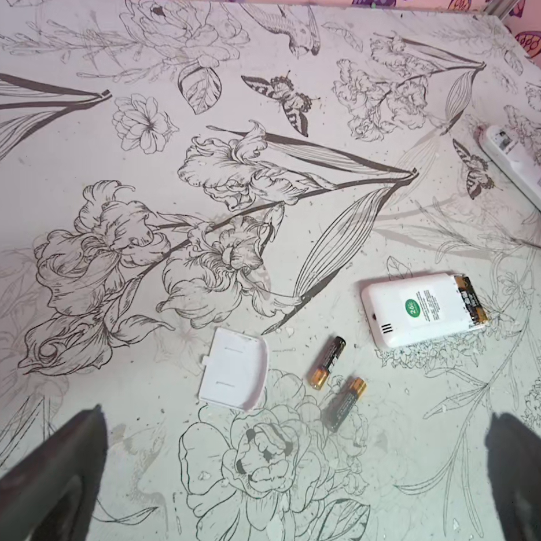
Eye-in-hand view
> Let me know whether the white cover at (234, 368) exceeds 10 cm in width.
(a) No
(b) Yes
a
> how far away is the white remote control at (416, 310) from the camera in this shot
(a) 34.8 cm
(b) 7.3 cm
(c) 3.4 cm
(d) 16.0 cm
a
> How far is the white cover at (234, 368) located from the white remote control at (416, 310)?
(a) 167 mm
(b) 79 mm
a
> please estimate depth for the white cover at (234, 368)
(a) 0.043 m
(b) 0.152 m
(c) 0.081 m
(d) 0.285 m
d
